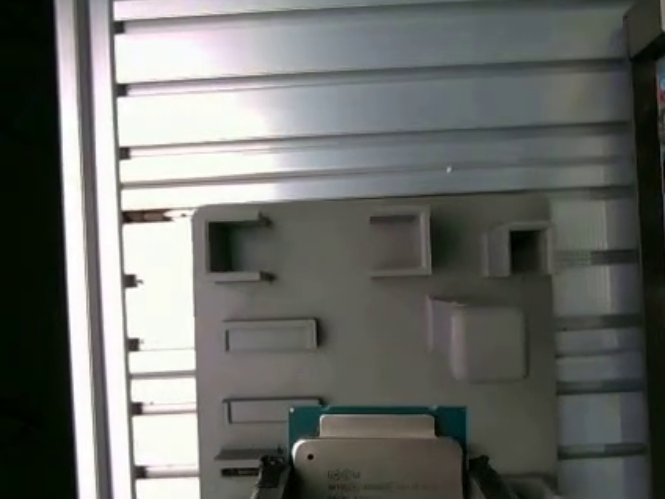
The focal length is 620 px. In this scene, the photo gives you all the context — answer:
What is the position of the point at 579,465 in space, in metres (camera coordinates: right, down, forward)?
(0.152, 0.133, 0.372)

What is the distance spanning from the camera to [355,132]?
0.39 m

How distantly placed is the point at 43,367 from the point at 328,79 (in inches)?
41.54

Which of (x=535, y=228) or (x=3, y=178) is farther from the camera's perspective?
(x=3, y=178)

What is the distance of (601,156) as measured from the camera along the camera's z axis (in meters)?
0.38

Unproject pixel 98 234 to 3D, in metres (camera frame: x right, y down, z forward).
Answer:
(-0.147, -0.009, 0.392)

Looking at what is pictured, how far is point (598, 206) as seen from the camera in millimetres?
379

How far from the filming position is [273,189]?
38.7 centimetres

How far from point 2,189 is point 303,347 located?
42.95 inches

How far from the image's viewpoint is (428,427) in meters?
0.15

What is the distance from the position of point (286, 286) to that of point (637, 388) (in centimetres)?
22.4

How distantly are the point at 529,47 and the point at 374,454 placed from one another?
1.027 ft

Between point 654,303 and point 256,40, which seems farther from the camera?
point 256,40

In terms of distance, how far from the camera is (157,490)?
1.249 ft

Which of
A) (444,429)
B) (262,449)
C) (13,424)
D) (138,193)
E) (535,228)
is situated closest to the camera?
(444,429)

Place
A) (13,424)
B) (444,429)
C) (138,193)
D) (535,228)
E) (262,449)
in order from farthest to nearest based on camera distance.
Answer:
(13,424) → (138,193) → (262,449) → (535,228) → (444,429)

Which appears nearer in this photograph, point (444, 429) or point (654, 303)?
point (444, 429)

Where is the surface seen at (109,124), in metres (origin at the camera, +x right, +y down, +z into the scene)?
(-0.139, -0.077, 0.392)

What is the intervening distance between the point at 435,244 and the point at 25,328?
42.68 inches

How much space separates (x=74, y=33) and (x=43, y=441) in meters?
1.04

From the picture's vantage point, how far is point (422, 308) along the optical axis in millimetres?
372

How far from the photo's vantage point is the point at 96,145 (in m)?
0.40

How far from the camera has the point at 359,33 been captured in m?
0.39
